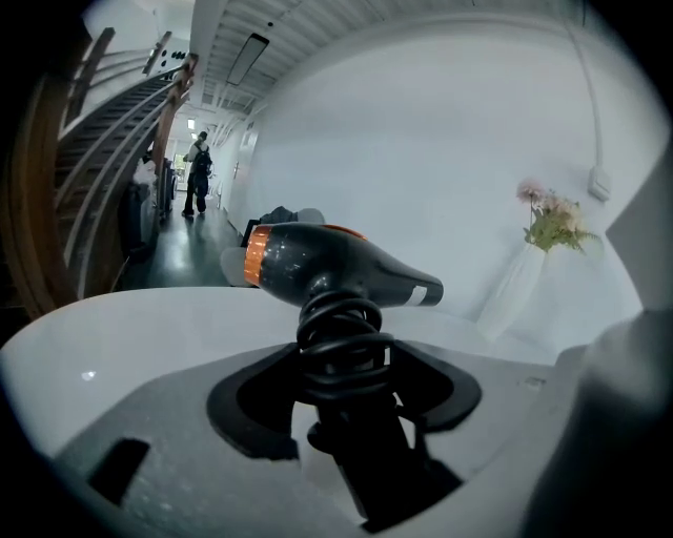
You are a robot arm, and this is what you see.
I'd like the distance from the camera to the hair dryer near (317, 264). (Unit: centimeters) 12 centimeters
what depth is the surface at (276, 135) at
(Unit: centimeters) 132 centimeters
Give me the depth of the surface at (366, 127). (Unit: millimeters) 669 millimeters
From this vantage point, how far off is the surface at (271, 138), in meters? 1.38 meters
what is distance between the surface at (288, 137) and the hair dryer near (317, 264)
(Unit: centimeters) 162 centimeters
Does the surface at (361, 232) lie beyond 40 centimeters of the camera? Yes
